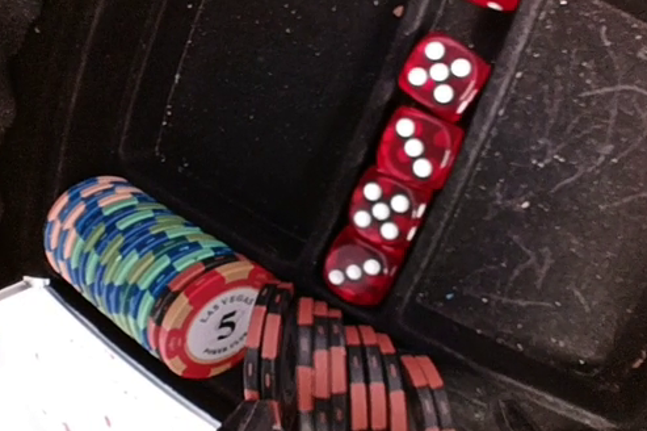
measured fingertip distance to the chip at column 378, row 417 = 1 cm.
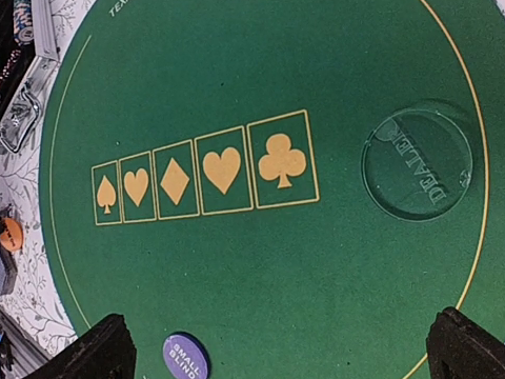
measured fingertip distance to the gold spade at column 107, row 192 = 26 cm.
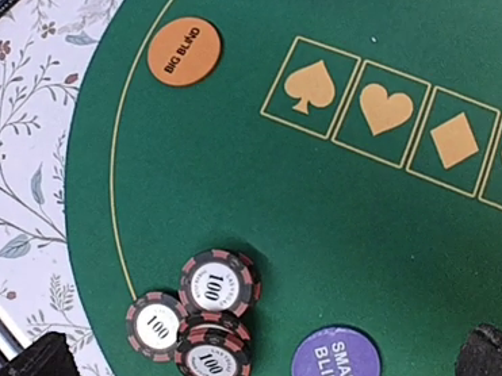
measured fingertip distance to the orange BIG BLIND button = 23 cm.
